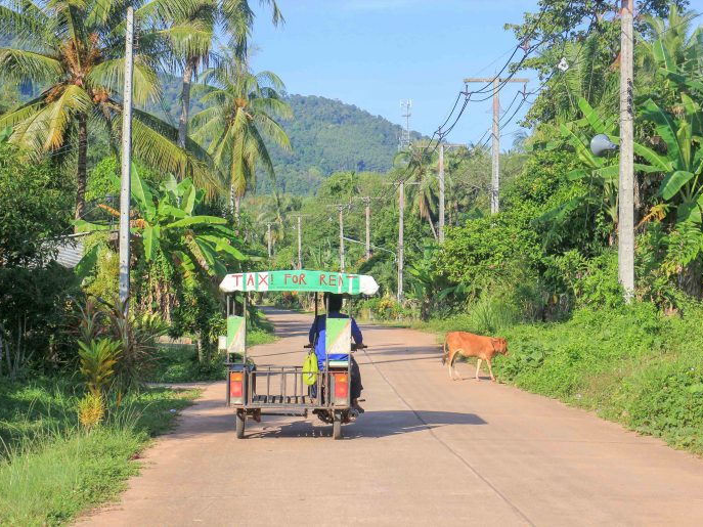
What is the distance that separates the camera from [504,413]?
1562 centimetres

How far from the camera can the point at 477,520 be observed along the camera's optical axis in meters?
7.89

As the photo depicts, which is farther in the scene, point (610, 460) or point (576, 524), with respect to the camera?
point (610, 460)

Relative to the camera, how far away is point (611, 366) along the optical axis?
1712 cm

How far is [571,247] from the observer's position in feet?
87.9

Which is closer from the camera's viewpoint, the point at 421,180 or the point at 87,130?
the point at 87,130

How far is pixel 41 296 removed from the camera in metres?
18.5

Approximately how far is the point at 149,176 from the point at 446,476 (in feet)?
71.6

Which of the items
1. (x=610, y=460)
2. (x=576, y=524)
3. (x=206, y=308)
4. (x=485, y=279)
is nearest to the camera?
(x=576, y=524)

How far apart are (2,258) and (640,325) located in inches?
513

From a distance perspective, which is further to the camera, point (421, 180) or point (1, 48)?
point (421, 180)

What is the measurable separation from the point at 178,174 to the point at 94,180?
480 centimetres

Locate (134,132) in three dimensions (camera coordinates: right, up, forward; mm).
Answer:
(-6000, 3622, 25228)

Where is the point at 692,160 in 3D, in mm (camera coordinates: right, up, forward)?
(7864, 2385, 21203)

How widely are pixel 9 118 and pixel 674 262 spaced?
17.5m

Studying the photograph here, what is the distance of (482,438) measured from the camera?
12.7 metres

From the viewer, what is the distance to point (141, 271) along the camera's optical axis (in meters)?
24.8

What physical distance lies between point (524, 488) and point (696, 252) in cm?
1293

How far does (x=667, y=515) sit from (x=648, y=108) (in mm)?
14430

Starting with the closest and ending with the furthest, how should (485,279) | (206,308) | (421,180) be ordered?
(206,308) < (485,279) < (421,180)

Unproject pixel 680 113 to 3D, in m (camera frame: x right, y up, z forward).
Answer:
(8.20, 3.74, 22.85)

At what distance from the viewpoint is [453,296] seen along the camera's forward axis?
43.7 metres

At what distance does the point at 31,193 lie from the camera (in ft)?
63.1
